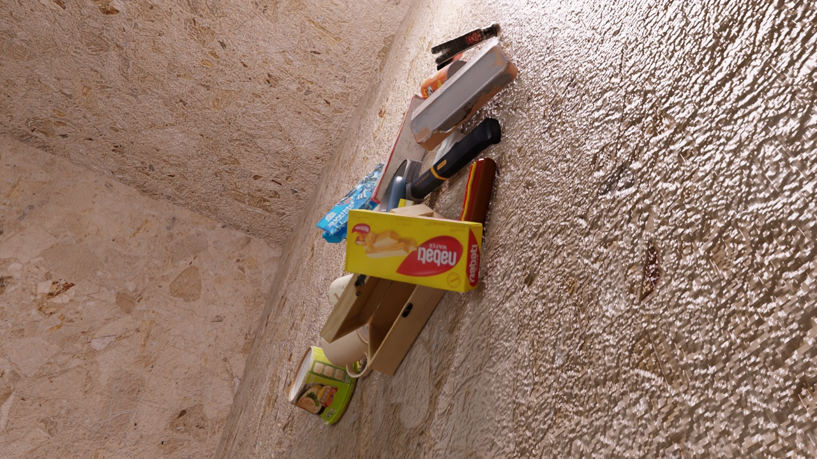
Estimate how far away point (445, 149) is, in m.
1.15
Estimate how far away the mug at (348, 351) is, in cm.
109.1
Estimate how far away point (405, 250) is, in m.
0.79
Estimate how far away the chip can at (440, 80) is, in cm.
130.9
